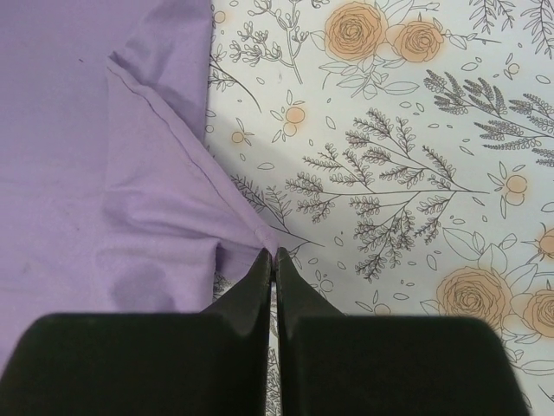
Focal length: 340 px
(1) Let me know the depth of the surface at (454, 101). In centimeters, please. Leave out the unit.
Solution: 20.3
(2) How far from the surface at (181, 276) is the surface at (461, 232), in centimeters? Leave out the unit.
Solution: 17.8
(3) The surface at (470, 39) and the surface at (517, 297): distance, in centimeters? Leave out the unit.
Solution: 15.4
(4) the camera and the surface at (470, 39) more than 50 cm apart? True or false?
Solution: false
(5) Guess how far the surface at (363, 197) is from the lens. In centimeters, please. Leave out the unit.
Solution: 21.3
